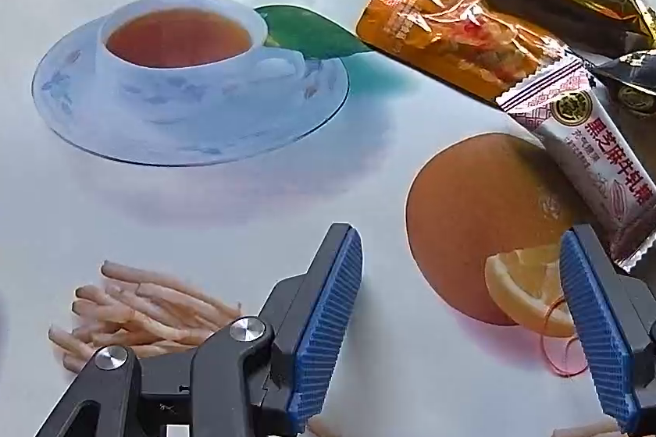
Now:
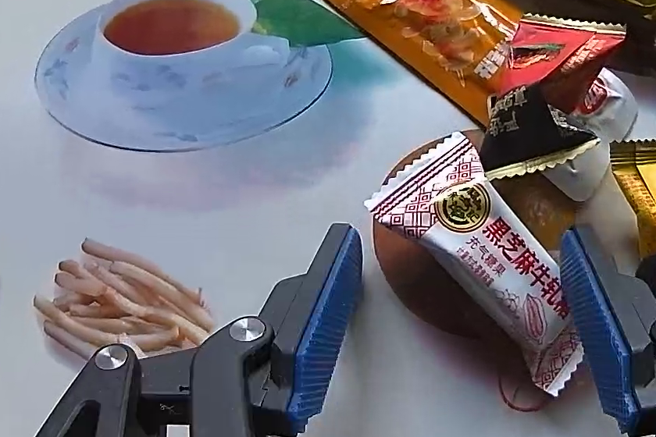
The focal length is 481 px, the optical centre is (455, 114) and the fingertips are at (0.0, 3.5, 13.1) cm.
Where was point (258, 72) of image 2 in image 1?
[275, 83]
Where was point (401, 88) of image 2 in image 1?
[418, 96]
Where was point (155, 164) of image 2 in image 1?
[177, 178]
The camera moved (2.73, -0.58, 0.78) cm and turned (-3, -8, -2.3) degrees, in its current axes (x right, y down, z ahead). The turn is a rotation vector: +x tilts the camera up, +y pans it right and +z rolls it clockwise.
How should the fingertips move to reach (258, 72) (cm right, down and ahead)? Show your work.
Same point in image 1: (275, 83)
Lens distortion: small
Without the rotation = (275, 83) rotated by (3, 8, 2.3) degrees = (349, 54)
Disparity in x = 349 - 258 = 91 px
Pixels from centre = 349 - 455 = -106 px
Depth = (focal length · move right - pixels from centre · move ahead) / disparity = (481 · 2.73 - (-106) · 0.78) / 91 = (1313.13 - (-82.68)) / 91 = 1395.81 / 91 = 15.3 cm
Right of the camera ≈ -6.7 cm
Down from the camera ≈ -1.4 cm
Offset = (right, down, depth) - fingertips = (-6.7, -1.4, 15.3) - (0.0, 3.5, 13.1) = (-6.7, -4.9, 2.2) cm
Between the fingers? no
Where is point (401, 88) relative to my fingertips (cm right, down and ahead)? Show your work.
Same point in image 1: (418, 96)
Lens distortion: small
Without the rotation = (418, 96) rotated by (3, 8, 2.3) degrees = (487, 71)
Disparity in x = 487 - 401 = 86 px
Pixels from centre = 487 - 455 = 32 px
Depth = (focal length · move right - pixels from centre · move ahead) / disparity = (481 · 2.73 - 32 · 0.78) / 86 = (1313.13 - 24.96) / 86 = 1288.17 / 86 = 15.0 cm
Right of the camera = (x - centre x) · depth / focal length = (401 - 455) · 15.0 / 481 = -1.7 cm
Down from the camera = (y - centre y) · depth / focal length = (88 - 114) · 15.0 / 481 = -0.8 cm
Offset = (right, down, depth) - fingertips = (-1.7, -0.8, 15.0) - (0.0, 3.5, 13.1) = (-1.7, -4.3, 1.9) cm
Between the fingers? no
